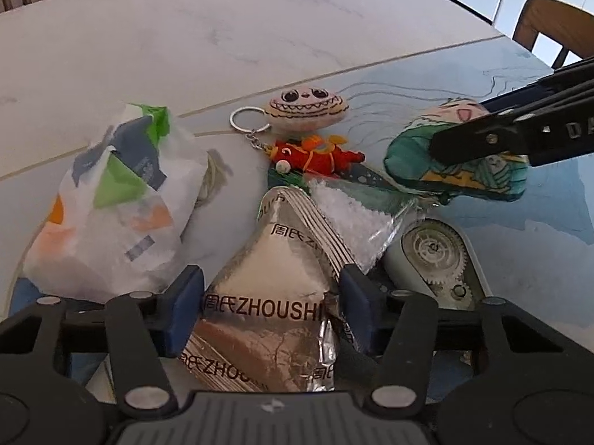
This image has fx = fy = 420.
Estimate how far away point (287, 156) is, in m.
0.26
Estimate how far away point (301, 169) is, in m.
0.25
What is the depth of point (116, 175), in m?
0.18
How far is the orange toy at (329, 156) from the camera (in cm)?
25.6
